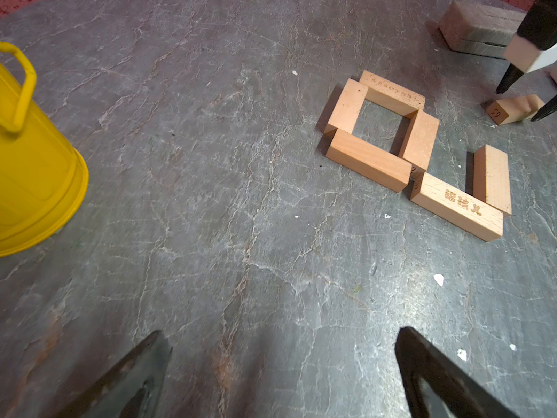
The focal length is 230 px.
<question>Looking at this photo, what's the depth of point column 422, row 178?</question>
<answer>Point column 422, row 178 sits about 214 mm away.</answer>
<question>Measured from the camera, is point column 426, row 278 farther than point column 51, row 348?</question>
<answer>Yes</answer>
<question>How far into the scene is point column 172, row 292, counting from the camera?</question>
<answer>I'd say 156 mm.</answer>
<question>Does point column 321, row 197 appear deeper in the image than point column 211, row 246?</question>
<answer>Yes</answer>
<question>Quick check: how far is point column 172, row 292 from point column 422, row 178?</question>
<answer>Roughly 225 mm.</answer>
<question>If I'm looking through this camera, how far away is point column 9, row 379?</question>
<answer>It's roughly 128 mm from the lens.</answer>
